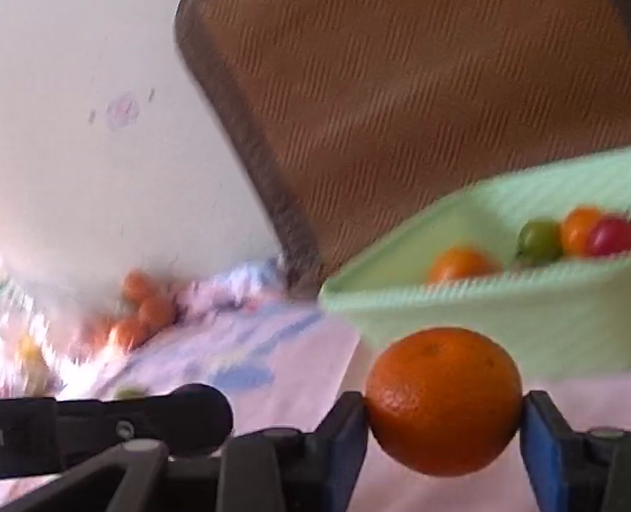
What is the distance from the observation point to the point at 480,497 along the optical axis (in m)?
0.190

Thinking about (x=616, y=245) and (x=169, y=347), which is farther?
(x=169, y=347)

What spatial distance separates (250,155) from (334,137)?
0.272ft

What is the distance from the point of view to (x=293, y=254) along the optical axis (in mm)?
580

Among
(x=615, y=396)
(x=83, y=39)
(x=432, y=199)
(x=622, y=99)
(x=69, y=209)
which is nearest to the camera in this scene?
(x=615, y=396)

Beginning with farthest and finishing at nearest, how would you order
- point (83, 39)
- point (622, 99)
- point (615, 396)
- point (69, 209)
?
point (69, 209), point (83, 39), point (622, 99), point (615, 396)

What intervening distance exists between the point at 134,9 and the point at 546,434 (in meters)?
0.574

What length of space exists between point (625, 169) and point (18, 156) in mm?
611

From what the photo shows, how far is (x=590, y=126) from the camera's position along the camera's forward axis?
0.468 meters

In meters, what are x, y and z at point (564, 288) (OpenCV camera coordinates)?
(0.083, 0.011, 0.199)

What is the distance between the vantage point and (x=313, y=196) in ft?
1.834

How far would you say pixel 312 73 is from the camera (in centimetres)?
52.5

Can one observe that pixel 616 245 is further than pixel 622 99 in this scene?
No

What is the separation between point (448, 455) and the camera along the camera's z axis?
0.126 m

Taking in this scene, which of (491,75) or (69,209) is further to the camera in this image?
(69,209)

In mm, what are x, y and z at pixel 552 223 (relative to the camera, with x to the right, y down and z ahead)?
(135, -19, 342)

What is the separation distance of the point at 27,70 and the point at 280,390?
484mm

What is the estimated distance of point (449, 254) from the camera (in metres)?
0.306

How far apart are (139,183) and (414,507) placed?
19.54 inches

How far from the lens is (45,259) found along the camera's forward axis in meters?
0.685

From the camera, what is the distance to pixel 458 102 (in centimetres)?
49.1

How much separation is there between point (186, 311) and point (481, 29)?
1.246 feet

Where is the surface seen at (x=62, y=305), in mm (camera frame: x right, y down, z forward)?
(-251, 48, 587)
